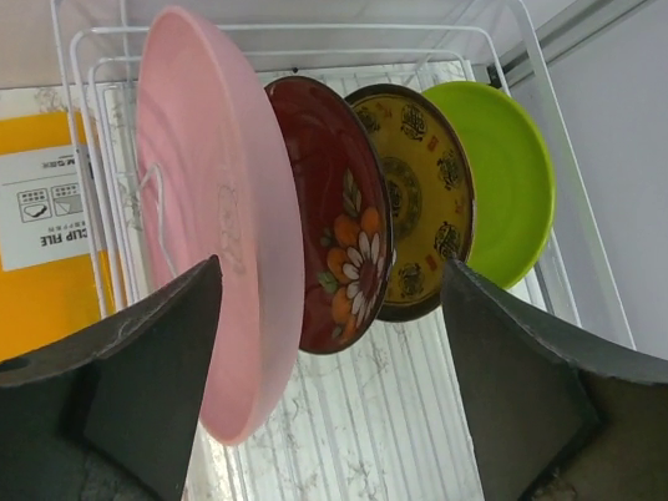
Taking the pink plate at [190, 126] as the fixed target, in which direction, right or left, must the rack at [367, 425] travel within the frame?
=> left
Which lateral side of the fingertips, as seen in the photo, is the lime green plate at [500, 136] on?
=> right
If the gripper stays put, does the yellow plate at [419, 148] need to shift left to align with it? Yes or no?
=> Yes
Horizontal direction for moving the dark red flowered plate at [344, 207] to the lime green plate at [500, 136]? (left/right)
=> right
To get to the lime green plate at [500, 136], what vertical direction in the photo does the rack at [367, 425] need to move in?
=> up
